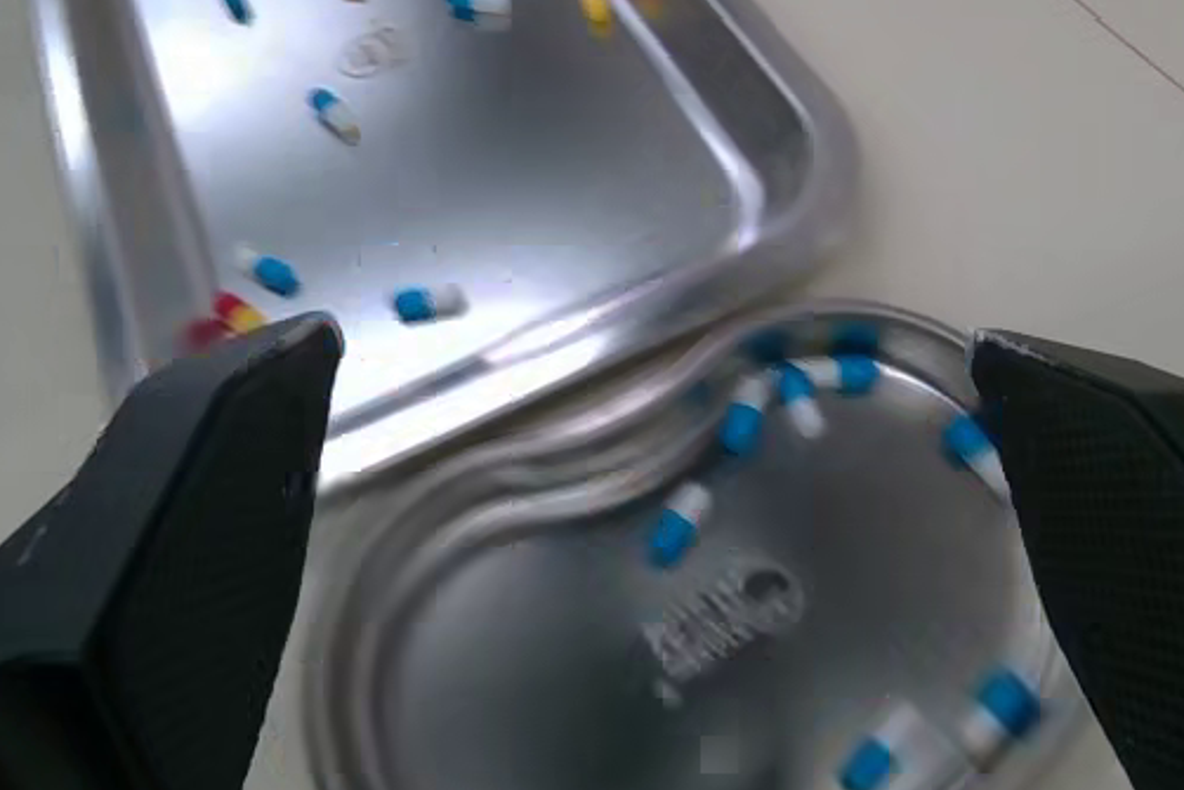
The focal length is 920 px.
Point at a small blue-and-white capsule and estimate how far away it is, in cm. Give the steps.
Pixel: (1008, 708)
Endpoints: (966, 747), (1027, 685)
Size in pixels = √((1027 − 966)² + (747 − 685)²) = 87 px
Physical size ≈ 1.9 cm
Depth = focal length × physical size / size in pixels = 920 × 1.9 / 87 = 20.1 cm
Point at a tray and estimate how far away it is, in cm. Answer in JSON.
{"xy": [616, 187], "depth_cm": 28.7}
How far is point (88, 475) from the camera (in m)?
0.065
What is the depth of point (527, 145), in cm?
29.8
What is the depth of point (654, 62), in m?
0.312
